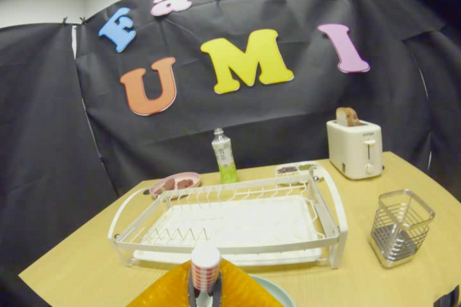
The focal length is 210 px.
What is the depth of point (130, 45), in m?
0.842
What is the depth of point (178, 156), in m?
1.020
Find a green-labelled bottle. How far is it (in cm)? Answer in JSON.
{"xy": [224, 157], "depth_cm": 67.6}
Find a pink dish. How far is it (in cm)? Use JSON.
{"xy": [178, 179], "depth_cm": 87.4}
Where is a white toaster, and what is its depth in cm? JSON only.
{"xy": [355, 147], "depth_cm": 47.3}
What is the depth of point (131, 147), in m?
1.067
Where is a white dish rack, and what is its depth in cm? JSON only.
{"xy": [232, 223], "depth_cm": 46.1}
